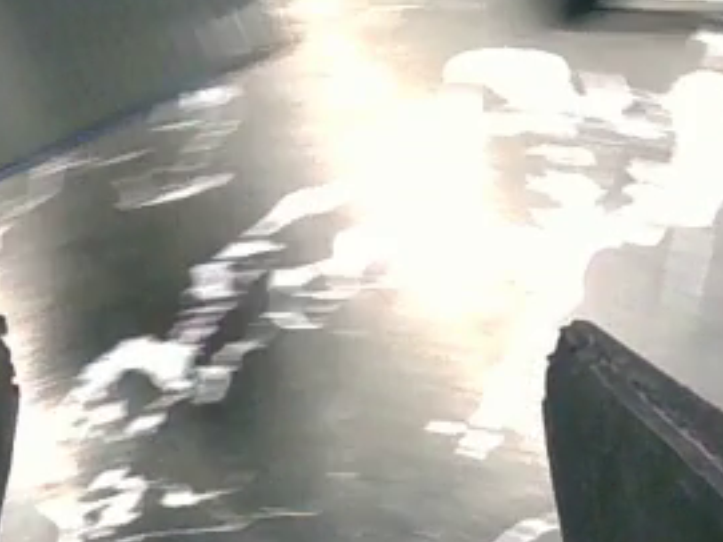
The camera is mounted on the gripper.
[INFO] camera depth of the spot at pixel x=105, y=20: 21.7 centimetres
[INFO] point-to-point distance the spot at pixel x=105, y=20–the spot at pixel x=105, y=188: 4.2 centimetres
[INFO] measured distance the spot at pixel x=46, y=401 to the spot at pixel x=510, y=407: 10.3 centimetres
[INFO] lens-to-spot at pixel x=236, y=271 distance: 25.3 centimetres
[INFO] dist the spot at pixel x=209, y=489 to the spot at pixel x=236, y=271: 4.9 centimetres
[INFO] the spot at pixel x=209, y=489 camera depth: 25.7 centimetres
